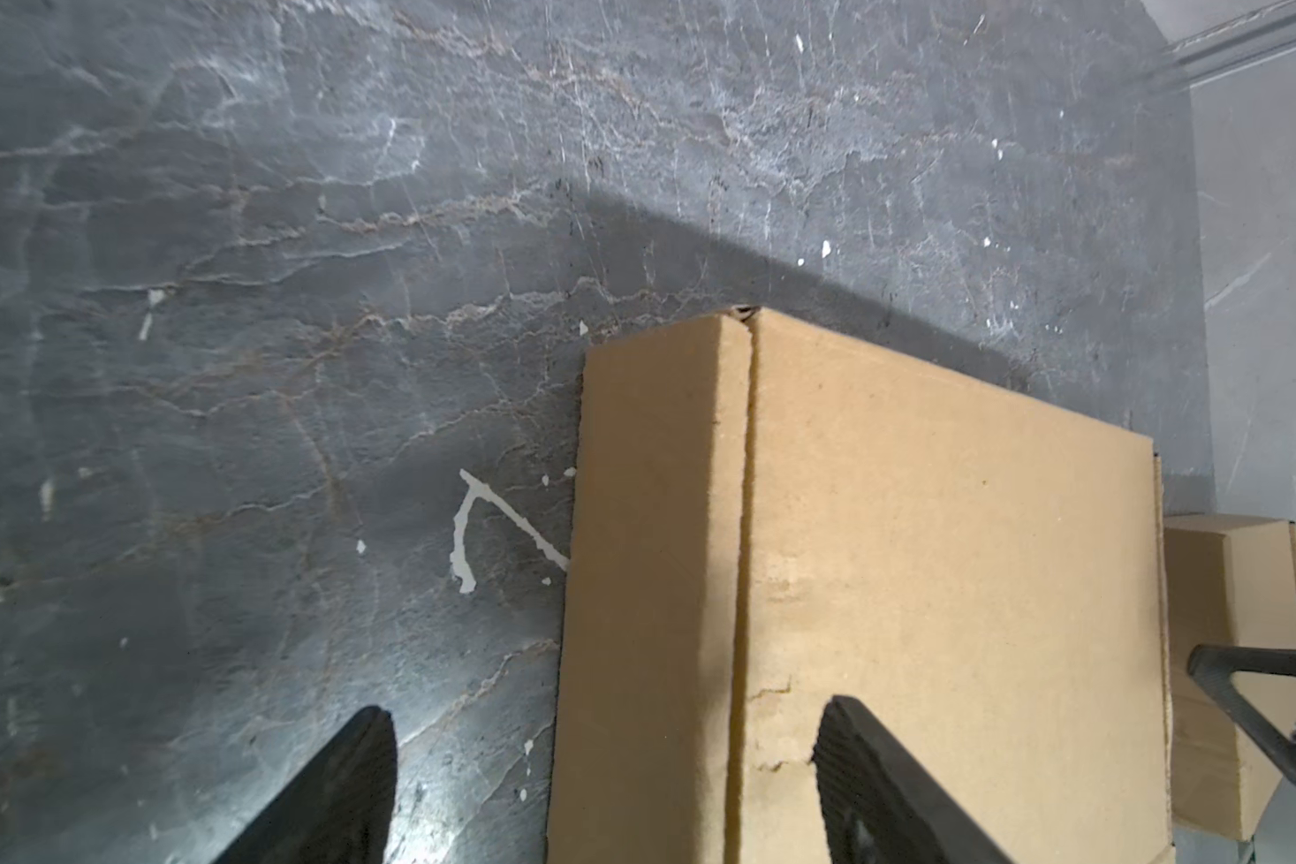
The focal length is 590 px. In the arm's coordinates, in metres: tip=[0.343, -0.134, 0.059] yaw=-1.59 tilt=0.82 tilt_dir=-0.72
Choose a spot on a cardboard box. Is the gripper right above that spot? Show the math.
Cardboard box: pixel (849, 522)
Where the gripper would land: (483, 673)
Error right in the picture ≈ 0.058 m
Error up in the picture ≈ 0.031 m
Picture right, in the arm's axes = (cos(yaw), sin(yaw)) = (cos(-1.59), sin(-1.59)) = (-0.019, -1.000)
Picture up, in the arm's axes = (-sin(yaw), cos(yaw)) = (1.000, -0.019)
Move = error right × picture right + error up × picture up = 0.058 × (-0.019, -1.000) + 0.031 × (1.000, -0.019) = (0.030, -0.059) m
Goal = tip + move = (0.343, -0.134) + (0.030, -0.059) = (0.373, -0.193) m
Distance to move = √(0.030² + (-0.059)²) = 0.066 m
Lined up (within 0.02 m)? 0.066 ≥ 0.02, so no
